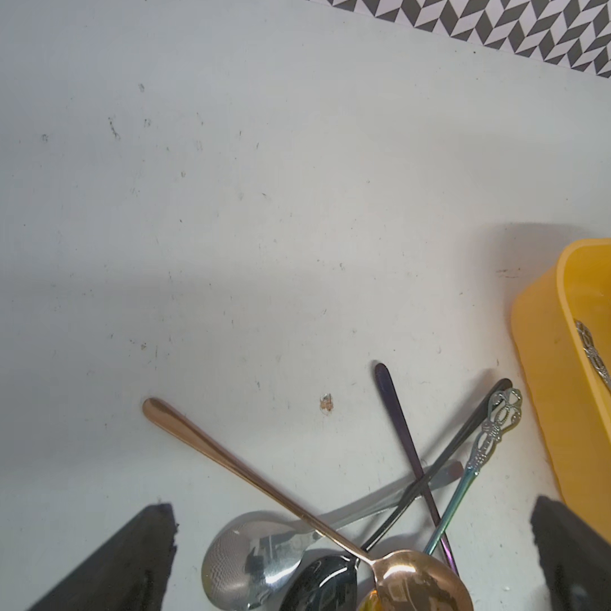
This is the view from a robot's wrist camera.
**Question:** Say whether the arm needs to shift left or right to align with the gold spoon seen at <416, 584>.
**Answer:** right

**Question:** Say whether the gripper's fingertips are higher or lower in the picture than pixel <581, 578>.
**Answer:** higher

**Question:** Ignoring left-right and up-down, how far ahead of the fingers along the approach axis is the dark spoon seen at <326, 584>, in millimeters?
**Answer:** 59

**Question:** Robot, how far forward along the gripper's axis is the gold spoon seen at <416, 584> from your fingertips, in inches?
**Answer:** 3

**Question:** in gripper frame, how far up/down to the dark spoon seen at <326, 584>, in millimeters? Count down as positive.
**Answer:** 142

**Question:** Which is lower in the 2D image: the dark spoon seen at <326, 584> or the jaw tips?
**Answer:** the dark spoon seen at <326, 584>

